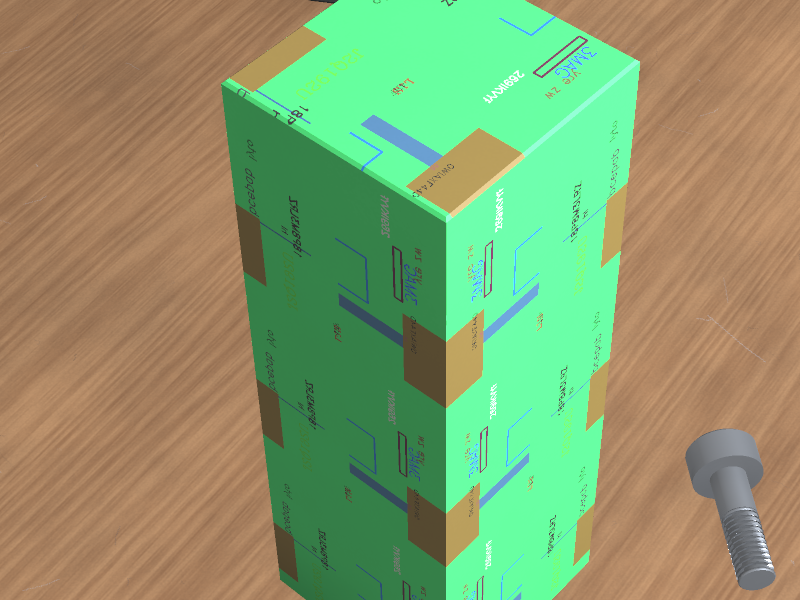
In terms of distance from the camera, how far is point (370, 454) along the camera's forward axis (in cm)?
47.9

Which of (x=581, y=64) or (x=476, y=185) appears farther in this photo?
(x=581, y=64)

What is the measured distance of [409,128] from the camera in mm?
409

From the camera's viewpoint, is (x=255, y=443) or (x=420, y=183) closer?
(x=420, y=183)

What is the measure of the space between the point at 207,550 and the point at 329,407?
122mm

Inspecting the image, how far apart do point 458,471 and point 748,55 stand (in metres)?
0.331

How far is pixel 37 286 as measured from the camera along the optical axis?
0.659 metres

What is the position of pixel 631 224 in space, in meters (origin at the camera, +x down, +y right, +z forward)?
(-0.028, 0.084, 0.674)

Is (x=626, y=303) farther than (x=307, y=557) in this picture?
Yes

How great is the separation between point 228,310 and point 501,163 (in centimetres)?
26.4

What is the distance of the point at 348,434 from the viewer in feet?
1.579

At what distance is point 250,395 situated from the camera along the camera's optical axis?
624mm

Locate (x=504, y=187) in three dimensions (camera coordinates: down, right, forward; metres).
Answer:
(-0.025, 0.023, 0.403)

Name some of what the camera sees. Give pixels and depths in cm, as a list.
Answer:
- bolt (730, 484): 57.5 cm

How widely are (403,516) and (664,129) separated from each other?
0.889ft

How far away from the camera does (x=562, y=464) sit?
1.691ft

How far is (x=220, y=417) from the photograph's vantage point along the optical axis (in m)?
0.618

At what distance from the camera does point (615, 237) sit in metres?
0.464
